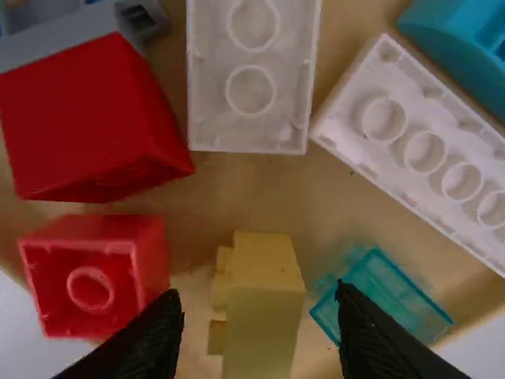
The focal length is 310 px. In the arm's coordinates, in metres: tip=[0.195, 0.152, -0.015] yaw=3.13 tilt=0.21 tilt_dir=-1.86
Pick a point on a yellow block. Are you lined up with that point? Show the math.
Yellow block: at (262, 316)
Spot straight below the gripper: (260, 304)
Gap right in the image ≈ -0.001 m
Gap up in the image ≈ 0.009 m, after correcting for the viewing angle (in raw pixels, the point is below the landing spot)
Image right, in the arm's axes = (cos(yaw), sin(yaw)) = (cos(3.13), sin(3.13)) = (-1.000, 0.012)
Image up, in the arm's axes = (-sin(yaw), cos(yaw)) = (-0.012, -1.000)
Move = gap right * image right + gap up * image up = -0.001 * (-1.000, 0.012) + 0.009 * (-0.012, -1.000) = (0.001, -0.009) m
Target = tip + move = (0.195, 0.152) + (0.001, -0.009) = (0.196, 0.143) m
Distance to move = sqrt(0.001^2 + (-0.009)^2) = 0.009 m
Lined up (within 0.02 m)? 0.009 < 0.02, so yes
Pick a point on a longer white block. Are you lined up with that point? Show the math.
Longer white block: at (434, 150)
Spot straight below the gripper: (260, 304)
Gap right in the image ≈ 0.049 m
Gap up in the image ≈ 0.047 m
Image right, in the arm's axes = (cos(yaw), sin(yaw)) = (cos(3.13), sin(3.13)) = (-1.000, 0.012)
Image up, in the arm's axes = (-sin(yaw), cos(yaw)) = (-0.012, -1.000)
Move = gap right * image right + gap up * image up = 0.049 * (-1.000, 0.012) + 0.047 * (-0.012, -1.000) = (-0.050, -0.046) m
Target = tip + move = (0.195, 0.152) + (-0.050, -0.046) = (0.145, 0.106) m
Distance to move = sqrt((-0.050)^2 + (-0.046)^2) = 0.068 m
Lined up (within 0.02 m)? 0.068 >= 0.02, so no
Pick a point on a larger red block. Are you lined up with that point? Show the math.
Larger red block: at (83, 119)
Spot straight below the gripper: (260, 304)
Gap right in the image ≈ -0.039 m
Gap up in the image ≈ 0.056 m
Image right, in the arm's axes = (cos(yaw), sin(yaw)) = (cos(3.13), sin(3.13)) = (-1.000, 0.012)
Image up, in the arm's axes = (-sin(yaw), cos(yaw)) = (-0.012, -1.000)
Move = gap right * image right + gap up * image up = -0.039 * (-1.000, 0.012) + 0.056 * (-0.012, -1.000) = (0.038, -0.056) m
Target = tip + move = (0.195, 0.152) + (0.038, -0.056) = (0.233, 0.096) m
Distance to move = sqrt(0.038^2 + (-0.056)^2) = 0.068 m
Lined up (within 0.02 m)? 0.068 >= 0.02, so no
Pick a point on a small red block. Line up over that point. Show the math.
Small red block: at (95, 272)
Spot straight below the gripper: (260, 304)
Gap right in the image ≈ -0.043 m
Gap up in the image ≈ 0.018 m
Image right, in the arm's axes = (cos(yaw), sin(yaw)) = (cos(3.13), sin(3.13)) = (-1.000, 0.012)
Image up, in the arm's axes = (-sin(yaw), cos(yaw)) = (-0.012, -1.000)
Move = gap right * image right + gap up * image up = -0.043 * (-1.000, 0.012) + 0.018 * (-0.012, -1.000) = (0.043, -0.019) m
Target = tip + move = (0.195, 0.152) + (0.043, -0.019) = (0.238, 0.133) m
Distance to move = sqrt(0.043^2 + (-0.019)^2) = 0.047 m
Lined up already (within 0.02 m)? 0.047 >= 0.02, so no
